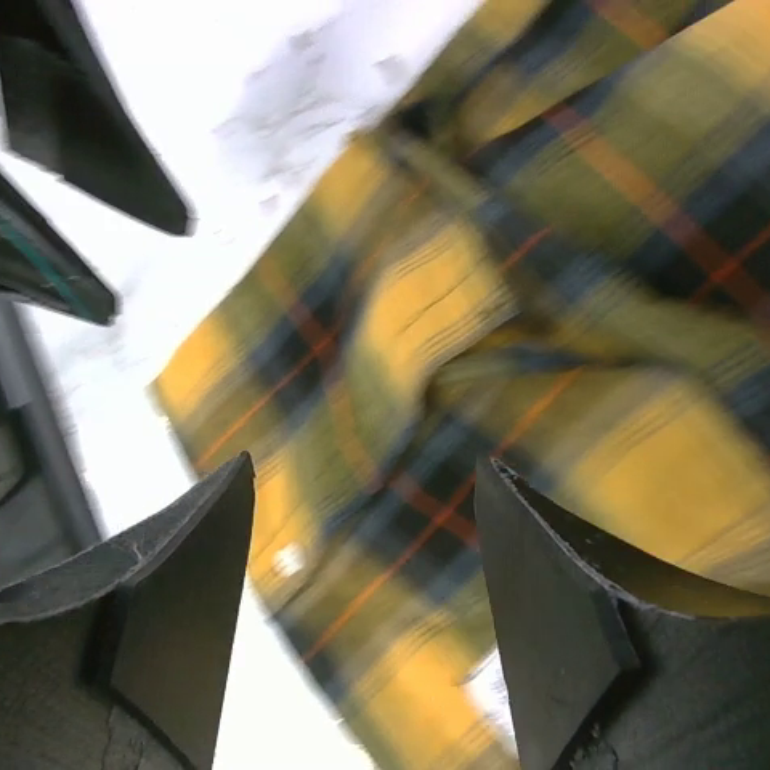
Prompt: For a grab at the centre of this view, which way would the grab be too far relative to the plaid cloth at (592, 268), right or left?
Response: left

Prompt: Hit the plaid cloth at (592, 268) from its right side, as seen in the image: would it move toward the picture's middle?
Response: yes

